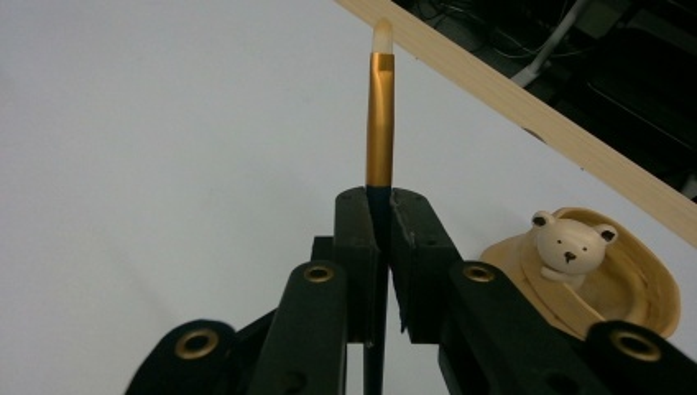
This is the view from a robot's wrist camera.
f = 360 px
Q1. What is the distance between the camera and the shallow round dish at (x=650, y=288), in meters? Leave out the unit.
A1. 0.199

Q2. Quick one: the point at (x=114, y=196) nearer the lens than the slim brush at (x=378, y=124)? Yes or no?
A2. no

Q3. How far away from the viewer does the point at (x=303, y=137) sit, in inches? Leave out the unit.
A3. 11.9

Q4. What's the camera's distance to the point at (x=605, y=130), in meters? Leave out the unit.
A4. 1.476

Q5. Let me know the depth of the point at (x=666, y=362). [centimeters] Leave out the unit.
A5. 5.3

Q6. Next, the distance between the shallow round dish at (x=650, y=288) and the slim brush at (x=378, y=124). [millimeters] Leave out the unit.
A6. 211

